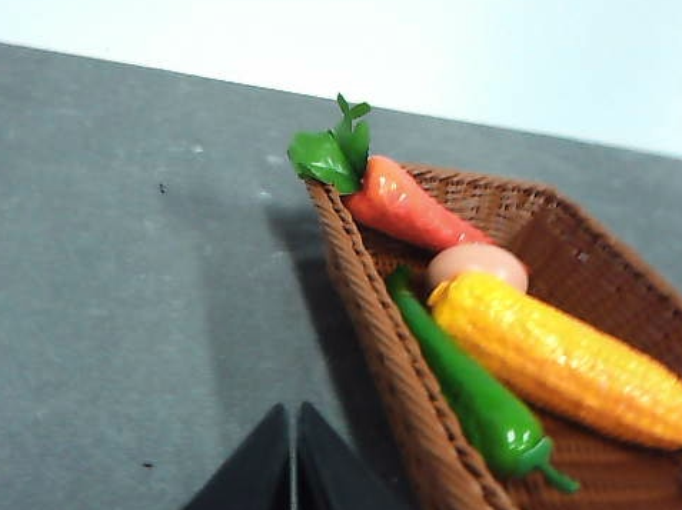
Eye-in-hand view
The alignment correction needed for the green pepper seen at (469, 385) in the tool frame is 75 mm to the right and 77 mm down.
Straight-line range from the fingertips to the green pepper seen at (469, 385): 178 mm.
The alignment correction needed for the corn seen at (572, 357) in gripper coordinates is 129 mm to the right and 76 mm down.
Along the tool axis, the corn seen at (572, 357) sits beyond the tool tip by 164 mm.
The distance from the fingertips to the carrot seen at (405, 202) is 277 mm.
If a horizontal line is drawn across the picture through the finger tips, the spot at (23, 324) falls above it.
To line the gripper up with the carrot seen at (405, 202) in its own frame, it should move 65 mm to the right and 28 mm down.
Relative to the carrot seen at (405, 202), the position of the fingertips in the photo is lower.
